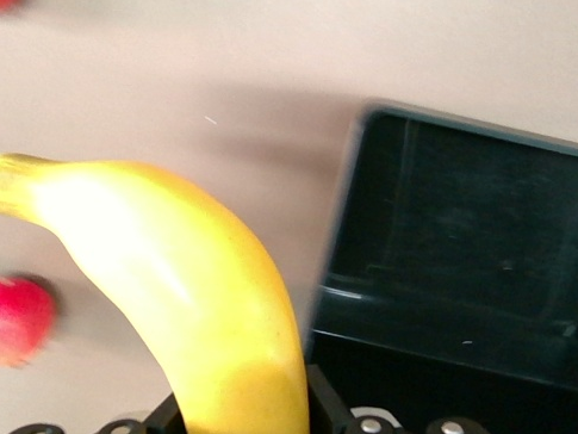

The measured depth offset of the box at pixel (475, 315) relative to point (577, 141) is 2.6 in.
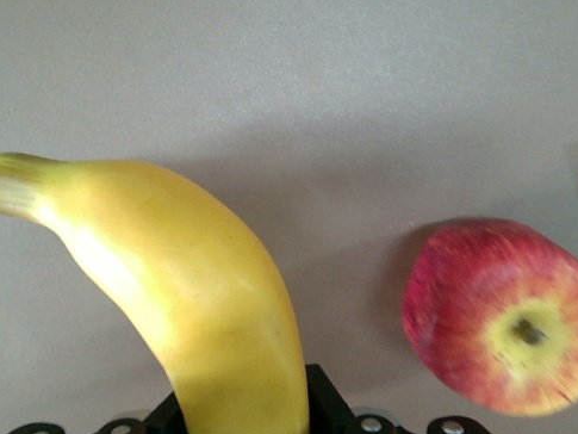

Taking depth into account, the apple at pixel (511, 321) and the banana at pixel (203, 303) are 4.2 in apart.
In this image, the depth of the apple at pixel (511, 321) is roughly 6.1 in.
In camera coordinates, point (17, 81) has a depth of 7.8 in.
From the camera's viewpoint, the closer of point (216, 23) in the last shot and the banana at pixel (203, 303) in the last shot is the banana at pixel (203, 303) in the last shot.
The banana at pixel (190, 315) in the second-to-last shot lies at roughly 4.4 in from the camera.
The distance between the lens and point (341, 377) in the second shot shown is 8.7 in.
